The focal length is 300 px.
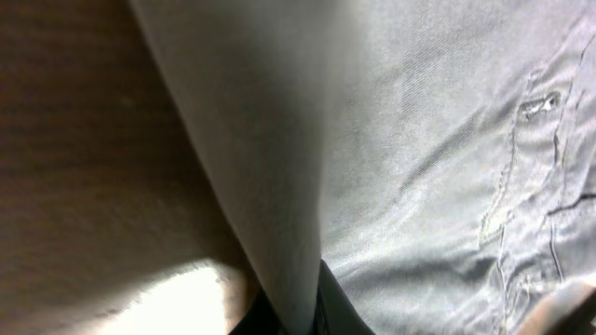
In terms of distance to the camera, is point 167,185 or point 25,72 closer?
point 25,72

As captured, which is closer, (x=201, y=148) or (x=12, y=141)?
(x=12, y=141)

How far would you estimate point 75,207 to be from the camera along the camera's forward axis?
0.07m

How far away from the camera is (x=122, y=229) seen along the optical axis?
0.262 ft

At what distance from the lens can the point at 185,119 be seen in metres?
0.08

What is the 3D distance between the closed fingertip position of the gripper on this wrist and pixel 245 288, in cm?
2.2

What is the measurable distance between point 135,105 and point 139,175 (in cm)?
1.8

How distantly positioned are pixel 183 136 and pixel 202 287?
49mm

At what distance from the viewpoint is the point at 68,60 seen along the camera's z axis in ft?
0.21

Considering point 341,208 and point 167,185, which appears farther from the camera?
point 341,208

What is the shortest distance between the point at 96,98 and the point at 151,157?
0.02 meters

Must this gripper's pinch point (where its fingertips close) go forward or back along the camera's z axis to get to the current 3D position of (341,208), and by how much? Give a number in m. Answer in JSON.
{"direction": "forward", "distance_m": 0.020}

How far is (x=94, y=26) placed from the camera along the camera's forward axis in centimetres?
6.6

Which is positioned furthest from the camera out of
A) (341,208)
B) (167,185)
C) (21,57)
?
(341,208)

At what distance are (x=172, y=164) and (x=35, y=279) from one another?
0.04 m

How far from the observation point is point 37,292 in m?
0.07

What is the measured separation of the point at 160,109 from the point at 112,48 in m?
0.02

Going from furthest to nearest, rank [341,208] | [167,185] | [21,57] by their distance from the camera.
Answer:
[341,208] → [167,185] → [21,57]

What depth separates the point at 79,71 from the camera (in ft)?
0.22

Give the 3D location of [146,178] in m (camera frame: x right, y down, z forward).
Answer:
(-0.041, 0.003, 0.080)

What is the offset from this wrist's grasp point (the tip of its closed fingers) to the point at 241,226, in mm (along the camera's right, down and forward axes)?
(-18, -15, 1)

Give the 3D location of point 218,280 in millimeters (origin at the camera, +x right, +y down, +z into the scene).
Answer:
(-27, 37, 99)

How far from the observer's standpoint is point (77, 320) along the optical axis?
8.0cm

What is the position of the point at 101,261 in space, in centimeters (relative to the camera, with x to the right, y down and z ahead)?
(-5.2, 2.5, 7.9)

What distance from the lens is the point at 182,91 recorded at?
0.258ft
